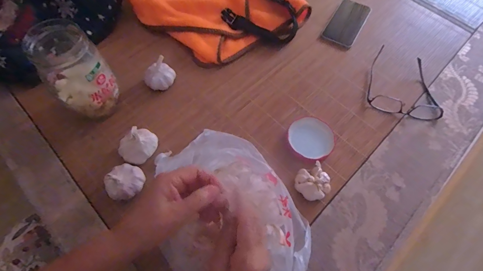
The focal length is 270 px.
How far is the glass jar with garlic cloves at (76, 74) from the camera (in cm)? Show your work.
Endpoints: (41, 21), (106, 115)
True size: about 18.2 cm
Size in the image = sqrt((106 - 41)^2 + (115 - 21)^2) = 114 px
Depth = focal length * true size / size in the image = 270 * 18.2 / 114 = 43.1 cm
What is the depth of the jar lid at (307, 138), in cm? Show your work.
Endpoints: (286, 138), (334, 138)
True size: about 8.3 cm
Size in the image = 334 - 286 = 48 px
Depth = focal length * true size / size in the image = 270 * 8.3 / 48 = 46.7 cm
